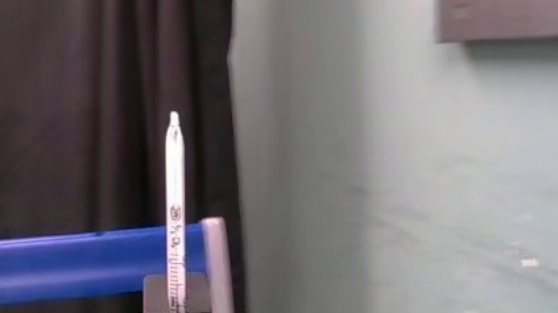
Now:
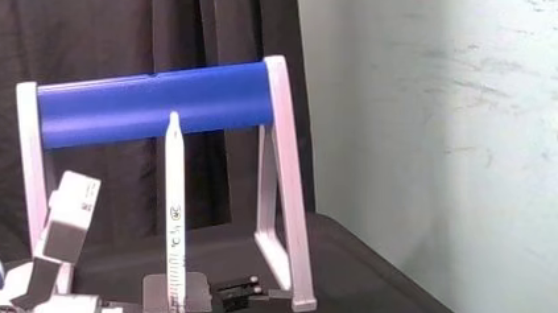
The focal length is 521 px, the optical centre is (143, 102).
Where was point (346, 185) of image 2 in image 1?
[278, 300]
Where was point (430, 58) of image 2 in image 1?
[353, 195]
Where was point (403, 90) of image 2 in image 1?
[329, 219]
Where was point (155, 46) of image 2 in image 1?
[101, 165]
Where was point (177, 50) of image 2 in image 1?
[122, 170]
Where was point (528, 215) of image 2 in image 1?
out of view
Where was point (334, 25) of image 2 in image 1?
[269, 148]
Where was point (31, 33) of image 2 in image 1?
out of view
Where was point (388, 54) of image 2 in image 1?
[316, 184]
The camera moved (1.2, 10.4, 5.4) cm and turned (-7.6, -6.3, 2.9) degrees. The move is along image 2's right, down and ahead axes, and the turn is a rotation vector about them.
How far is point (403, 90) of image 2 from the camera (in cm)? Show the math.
Match in image 1: (329, 219)
Lens distortion: small
With the camera's turn undone = (329, 219) rotated by (7.6, 6.3, -2.9) degrees = (396, 141)
Disparity in y = 141 - 90 = 51 px
Pixels from centre = 141 - 102 = 39 px
Depth = (focal length * move down - pixels from centre * move ahead) / disparity = (521 * 10.4 - 39 * 5.4) / 51 = (5418.4 - 210.6) / 51 = 5207.8 / 51 = 102.1 cm
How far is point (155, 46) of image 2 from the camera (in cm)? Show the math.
Match in image 1: (101, 165)
Lens distortion: small
With the camera's turn undone = (101, 165) rotated by (7.6, 6.3, -2.9) degrees = (160, 96)
Disparity in y = 96 - 46 = 50 px
Pixels from centre = 96 - 102 = -6 px
Depth = (focal length * move down - pixels from centre * move ahead) / disparity = (521 * 10.4 - (-6) * 5.4) / 50 = (5418.4 - (-32.4)) / 50 = 5450.8 / 50 = 109.0 cm
